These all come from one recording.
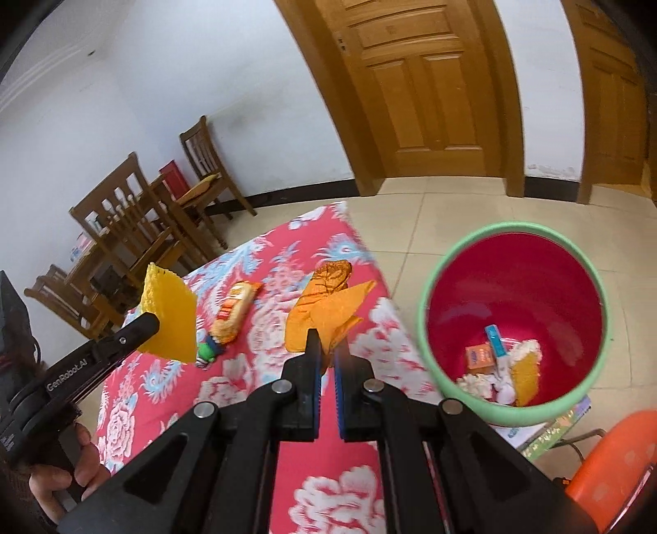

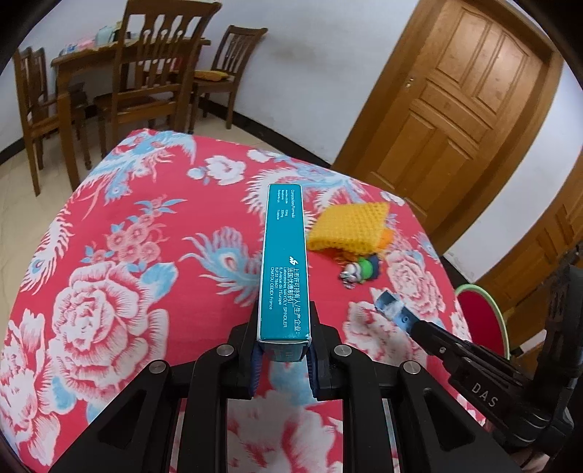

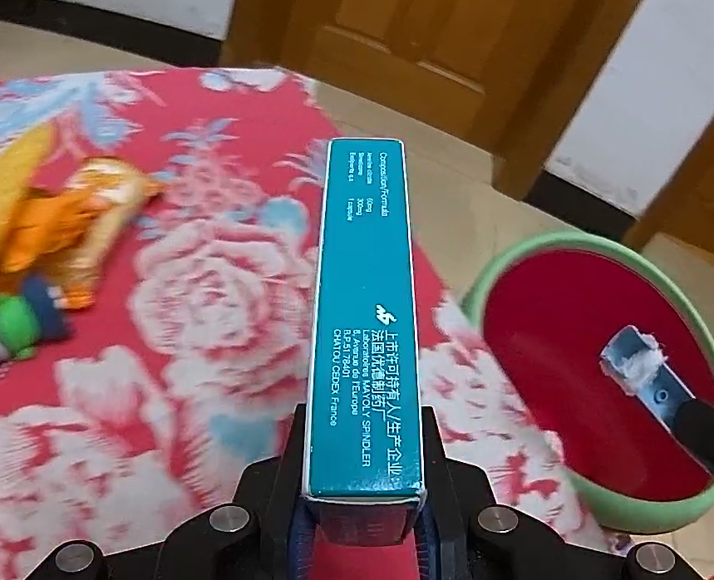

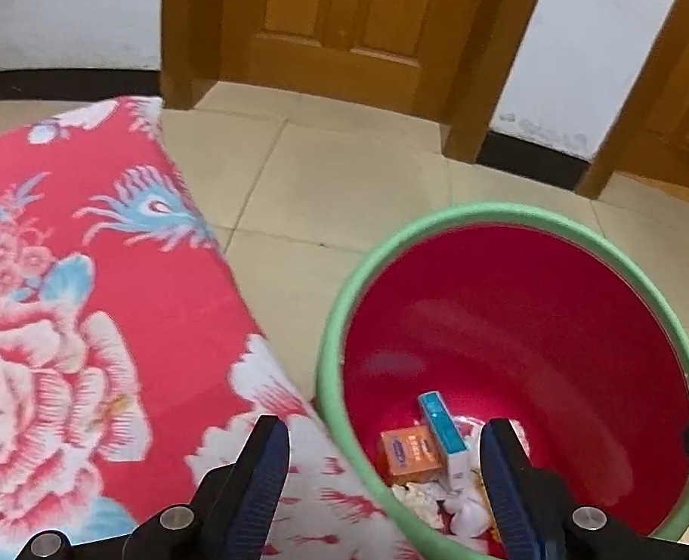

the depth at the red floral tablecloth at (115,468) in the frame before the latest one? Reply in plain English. About 169 mm from the camera.
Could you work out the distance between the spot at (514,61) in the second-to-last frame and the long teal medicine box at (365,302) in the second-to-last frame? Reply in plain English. That's roughly 1526 mm.
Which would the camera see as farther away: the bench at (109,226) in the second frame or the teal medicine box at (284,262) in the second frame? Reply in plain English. Farther: the bench
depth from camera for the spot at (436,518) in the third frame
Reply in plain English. 78 mm, roughly.
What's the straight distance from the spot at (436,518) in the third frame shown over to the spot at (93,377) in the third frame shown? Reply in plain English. Just about 164 mm.
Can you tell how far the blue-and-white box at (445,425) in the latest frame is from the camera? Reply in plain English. Looks like 400 mm.
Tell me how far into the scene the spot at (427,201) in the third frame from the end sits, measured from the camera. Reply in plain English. About 1358 mm.
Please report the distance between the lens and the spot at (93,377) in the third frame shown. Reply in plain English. The depth is 189 mm.
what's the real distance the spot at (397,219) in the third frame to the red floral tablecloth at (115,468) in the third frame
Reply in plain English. 141 mm
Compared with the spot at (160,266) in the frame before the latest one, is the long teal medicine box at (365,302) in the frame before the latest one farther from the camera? no
